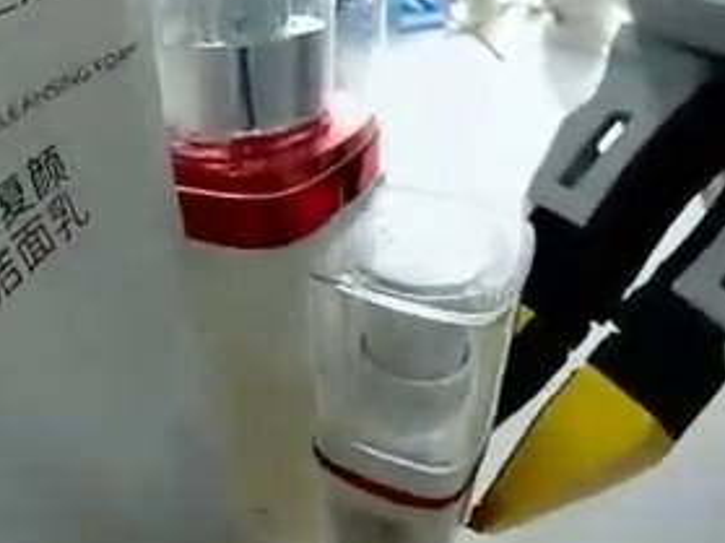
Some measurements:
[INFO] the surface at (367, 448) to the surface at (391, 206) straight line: 3.8 cm.
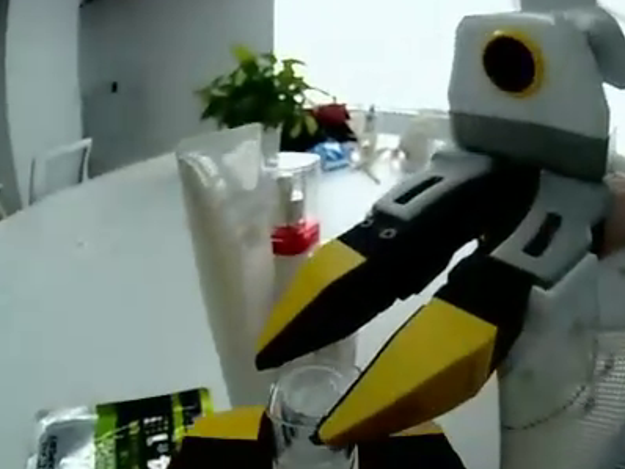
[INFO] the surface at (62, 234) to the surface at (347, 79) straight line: 195.5 cm.
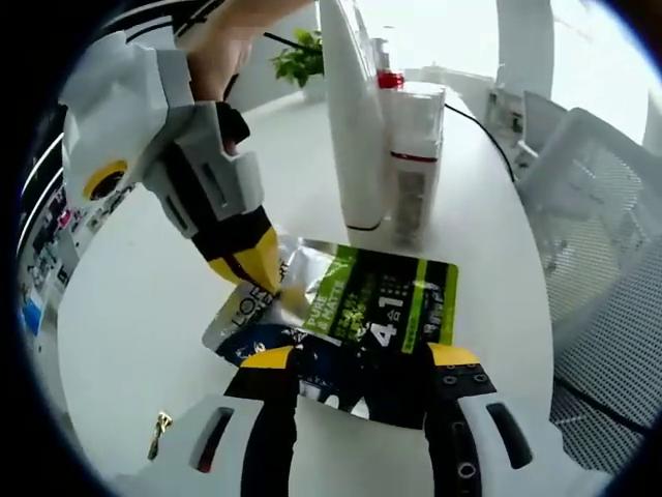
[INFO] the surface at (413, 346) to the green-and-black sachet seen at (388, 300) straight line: 3.5 cm.
